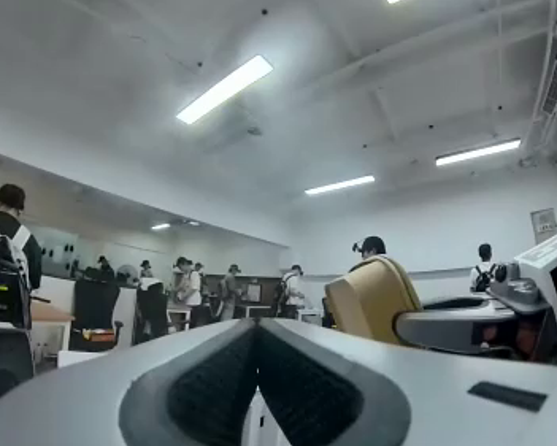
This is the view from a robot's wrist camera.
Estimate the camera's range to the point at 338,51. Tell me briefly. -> Roughly 2.37 metres.
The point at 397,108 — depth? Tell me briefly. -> 3.13 metres, roughly.
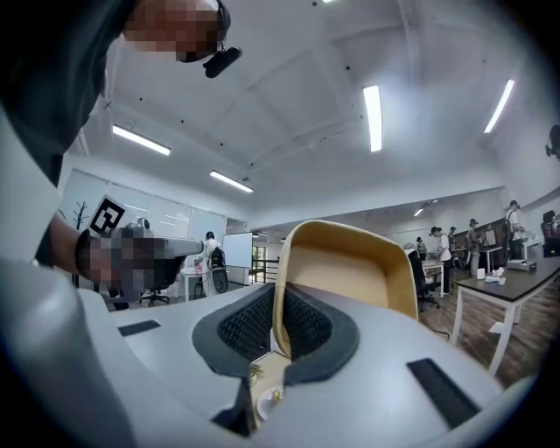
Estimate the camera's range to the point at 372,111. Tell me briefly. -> Roughly 1.22 metres.
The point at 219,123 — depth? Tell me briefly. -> 2.42 metres, roughly.
